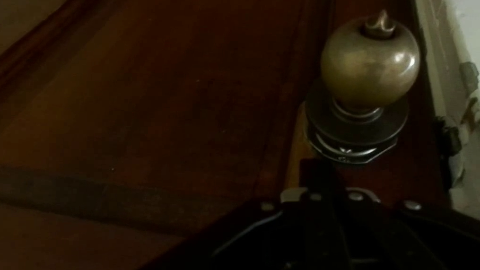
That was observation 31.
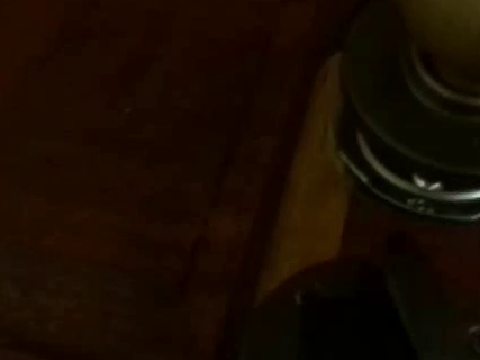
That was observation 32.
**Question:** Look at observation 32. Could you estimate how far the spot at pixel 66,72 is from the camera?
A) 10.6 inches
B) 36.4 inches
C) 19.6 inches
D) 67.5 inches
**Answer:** A) 10.6 inches

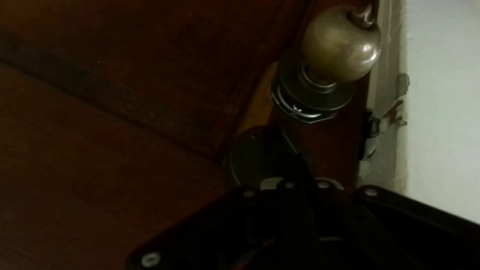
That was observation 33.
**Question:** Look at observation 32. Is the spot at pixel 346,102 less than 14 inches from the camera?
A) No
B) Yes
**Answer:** B) Yes

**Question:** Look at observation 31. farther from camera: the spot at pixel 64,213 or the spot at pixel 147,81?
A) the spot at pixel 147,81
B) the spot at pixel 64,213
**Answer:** A) the spot at pixel 147,81

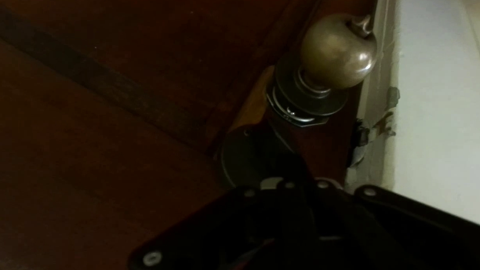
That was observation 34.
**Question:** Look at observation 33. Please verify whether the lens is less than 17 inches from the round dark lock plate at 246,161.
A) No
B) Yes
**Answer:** B) Yes

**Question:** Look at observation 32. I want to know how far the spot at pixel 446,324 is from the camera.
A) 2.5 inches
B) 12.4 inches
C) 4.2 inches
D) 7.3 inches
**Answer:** D) 7.3 inches

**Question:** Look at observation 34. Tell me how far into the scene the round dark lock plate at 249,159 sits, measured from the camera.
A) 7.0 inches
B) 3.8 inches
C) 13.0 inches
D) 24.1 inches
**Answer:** A) 7.0 inches

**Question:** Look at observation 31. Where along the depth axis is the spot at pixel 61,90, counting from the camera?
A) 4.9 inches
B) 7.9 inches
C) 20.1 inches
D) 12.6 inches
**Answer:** D) 12.6 inches

